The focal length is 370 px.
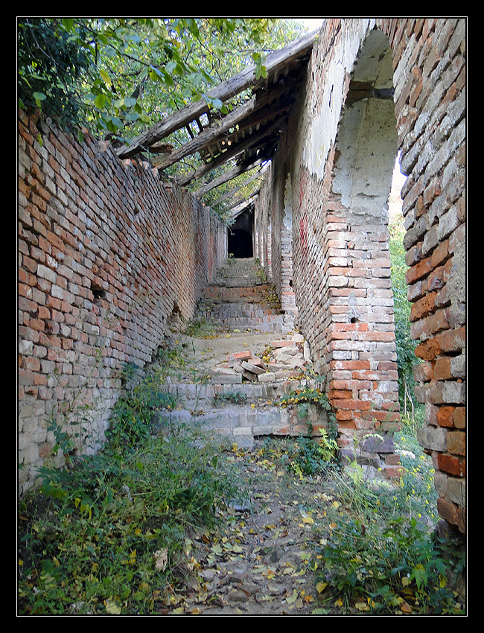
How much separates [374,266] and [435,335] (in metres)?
2.34

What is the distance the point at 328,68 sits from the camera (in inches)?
165

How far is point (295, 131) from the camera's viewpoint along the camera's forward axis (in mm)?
6535

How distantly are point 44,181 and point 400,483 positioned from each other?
13.2 ft

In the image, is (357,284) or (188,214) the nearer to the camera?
(357,284)

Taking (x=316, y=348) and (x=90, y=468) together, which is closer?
(x=90, y=468)

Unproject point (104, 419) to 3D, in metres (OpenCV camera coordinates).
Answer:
(-1.37, 1.02, 3.69)

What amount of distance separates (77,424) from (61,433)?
422 mm

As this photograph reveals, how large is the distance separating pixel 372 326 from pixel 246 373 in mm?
1880

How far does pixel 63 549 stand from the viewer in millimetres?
2035

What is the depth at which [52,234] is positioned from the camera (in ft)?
9.50

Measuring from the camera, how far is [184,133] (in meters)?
6.72

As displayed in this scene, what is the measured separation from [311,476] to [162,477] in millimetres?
1620

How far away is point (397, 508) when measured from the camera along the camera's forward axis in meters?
2.77

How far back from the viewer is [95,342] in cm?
360

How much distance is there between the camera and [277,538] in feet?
8.78

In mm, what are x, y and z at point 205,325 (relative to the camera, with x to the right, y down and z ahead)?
(-781, 197, 7867)

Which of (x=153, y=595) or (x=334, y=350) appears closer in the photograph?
(x=153, y=595)

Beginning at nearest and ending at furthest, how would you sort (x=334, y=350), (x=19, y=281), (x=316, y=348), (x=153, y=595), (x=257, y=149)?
(x=153, y=595) < (x=19, y=281) < (x=334, y=350) < (x=316, y=348) < (x=257, y=149)

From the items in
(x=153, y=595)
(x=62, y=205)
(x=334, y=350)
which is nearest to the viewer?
(x=153, y=595)

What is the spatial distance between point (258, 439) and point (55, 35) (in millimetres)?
4068

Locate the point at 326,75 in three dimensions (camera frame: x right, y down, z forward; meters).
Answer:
(0.97, -2.76, 4.26)

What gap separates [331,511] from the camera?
9.16 feet
